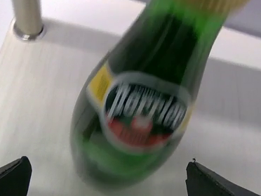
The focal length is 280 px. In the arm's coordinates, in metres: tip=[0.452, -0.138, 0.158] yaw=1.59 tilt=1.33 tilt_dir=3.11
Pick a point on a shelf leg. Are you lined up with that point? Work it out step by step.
Shelf leg: pixel (26, 0)
Spot straight below the gripper: (101, 176)
Offset right in the picture ≈ -0.068 m
Offset up in the picture ≈ 0.148 m
Picture right, in the arm's axes = (cos(yaw), sin(yaw)) = (cos(1.59), sin(1.59)) = (-0.019, 1.000)
Picture up, in the arm's axes = (-sin(yaw), cos(yaw)) = (-1.000, -0.019)
Move = offset right × picture right + offset up × picture up = -0.068 × (-0.019, 1.000) + 0.148 × (-1.000, -0.019) = (-0.147, -0.071) m
Target = tip + move = (0.452, -0.138) + (-0.147, -0.071) = (0.305, -0.209) m
Distance to move = √((-0.147)² + (-0.071)²) = 0.163 m
Lined up (within 0.02 m)? 0.163 ≥ 0.02, so no
